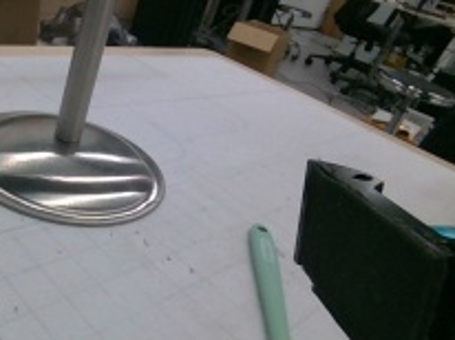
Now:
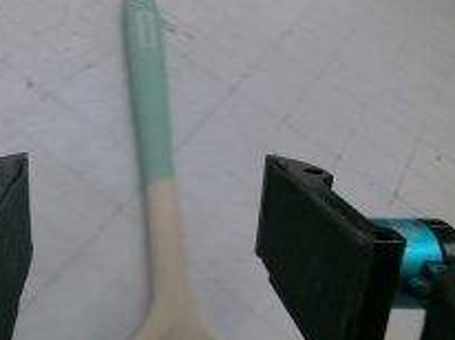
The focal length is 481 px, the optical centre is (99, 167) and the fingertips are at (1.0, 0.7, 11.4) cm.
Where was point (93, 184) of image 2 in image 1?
[237, 338]
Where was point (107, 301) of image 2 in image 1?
out of view
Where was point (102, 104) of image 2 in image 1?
[239, 291]
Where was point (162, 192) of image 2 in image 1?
out of view
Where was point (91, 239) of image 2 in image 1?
out of view
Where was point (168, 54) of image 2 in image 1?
[281, 269]
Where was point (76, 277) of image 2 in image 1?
out of view
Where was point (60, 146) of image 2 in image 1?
[214, 311]
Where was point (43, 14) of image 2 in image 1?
[197, 230]
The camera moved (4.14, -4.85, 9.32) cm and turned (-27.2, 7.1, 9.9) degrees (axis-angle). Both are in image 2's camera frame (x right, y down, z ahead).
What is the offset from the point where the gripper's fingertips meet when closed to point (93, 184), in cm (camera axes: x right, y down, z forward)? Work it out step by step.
In image 1: (237, 338)
Lens distortion: small
Without the rotation = (237, 338) rotated by (27.2, -7.1, -9.9) degrees = (176, 83)
Parallax in y = 83 - 184 = -101 px
Pixels from centre = 83 - 167 = -84 px
Depth = (focal length * move down - pixels from centre * move ahead) / parallax = (481 * (-4.85) - (-84) * 9.32) / (-101) = (-2332.85 - (-782.88)) / (-101) = -1549.97 / (-101) = 15.3 cm
Right of the camera = (x - centre x) * depth / focal length = (93 - 99) * 15.3 / 481 = -0.2 cm
Down from the camera = (y - centre y) * depth / focal length = (184 - 167) * 15.3 / 481 = 0.5 cm
From the fingertips = (right, down, depth) - fingertips = (-0.2, 0.5, 15.3) - (1.0, 0.7, 11.4) = (-1.2, -0.2, 3.9) cm
Between the fingers? no
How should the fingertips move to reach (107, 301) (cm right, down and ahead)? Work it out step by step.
In image 1: out of view, so can't triangulate
Depth by eye ≈ 13.2 cm
Right of the camera = (x - centre x) * depth / focal length = (107 - 99) * 13.2 / 481 = 0.2 cm
Down from the camera = (y - centre y) * depth / focal length = (301 - 167) * 13.2 / 481 = 3.7 cm
From the fingertips = (right, down, depth) - fingertips = (0.2, 3.7, 13.2) - (1.0, 0.7, 11.4) = (-0.8, 3.0, 1.8) cm
Between the fingers? no
